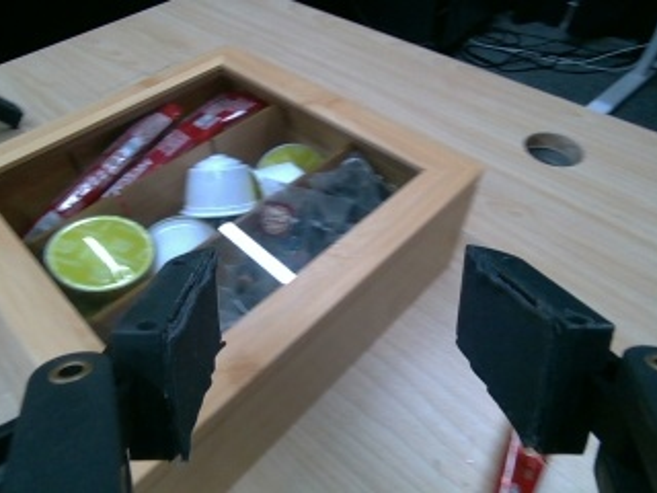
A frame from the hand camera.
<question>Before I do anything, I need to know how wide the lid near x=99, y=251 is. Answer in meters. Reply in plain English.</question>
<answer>The real width of the lid near x=99, y=251 is roughly 0.053 m.</answer>
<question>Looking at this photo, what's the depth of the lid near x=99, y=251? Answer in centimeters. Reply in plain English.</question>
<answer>The camera is separated from the lid near x=99, y=251 by 23.8 cm.</answer>
